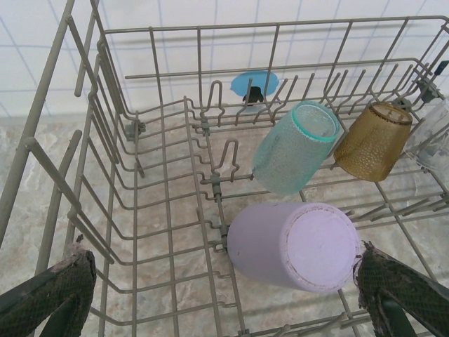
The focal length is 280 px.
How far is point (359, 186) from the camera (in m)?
0.41
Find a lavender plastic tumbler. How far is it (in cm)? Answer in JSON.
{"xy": [302, 246], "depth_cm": 18.3}
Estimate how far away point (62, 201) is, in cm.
37.7
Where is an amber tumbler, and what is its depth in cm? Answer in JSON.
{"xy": [368, 152], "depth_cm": 32.5}
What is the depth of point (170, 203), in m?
0.38
